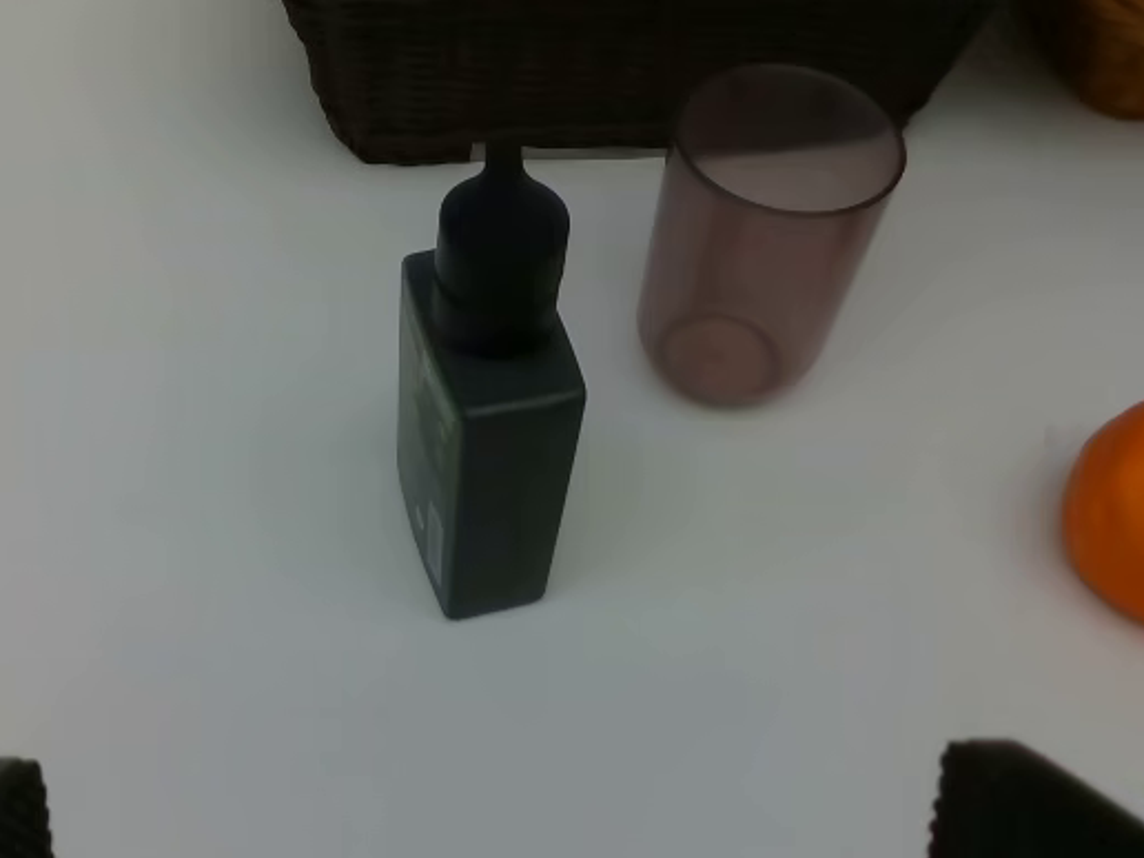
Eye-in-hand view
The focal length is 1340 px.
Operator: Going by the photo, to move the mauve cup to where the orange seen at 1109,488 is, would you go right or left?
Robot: Right.
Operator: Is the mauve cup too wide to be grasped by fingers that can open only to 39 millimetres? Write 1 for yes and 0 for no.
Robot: 1
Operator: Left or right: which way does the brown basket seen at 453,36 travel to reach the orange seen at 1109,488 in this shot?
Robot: Right.
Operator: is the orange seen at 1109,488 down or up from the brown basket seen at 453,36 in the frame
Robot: Down.
